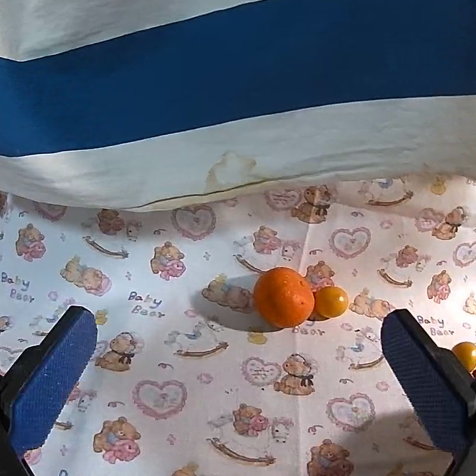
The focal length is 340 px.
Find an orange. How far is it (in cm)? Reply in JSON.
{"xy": [282, 292], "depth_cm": 25.0}
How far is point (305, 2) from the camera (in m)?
0.15
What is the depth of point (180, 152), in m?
0.19
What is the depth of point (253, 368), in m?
0.23
